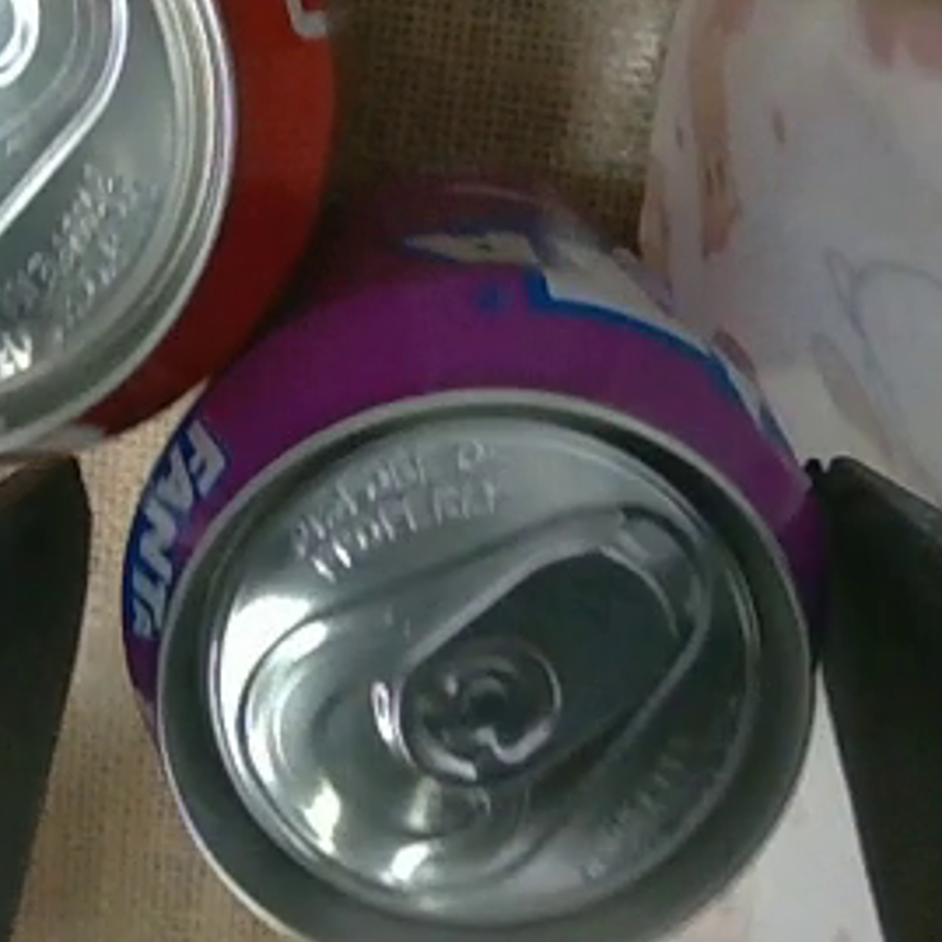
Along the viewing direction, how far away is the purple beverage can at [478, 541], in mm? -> 107 mm
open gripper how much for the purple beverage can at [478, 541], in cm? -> 6.1 cm
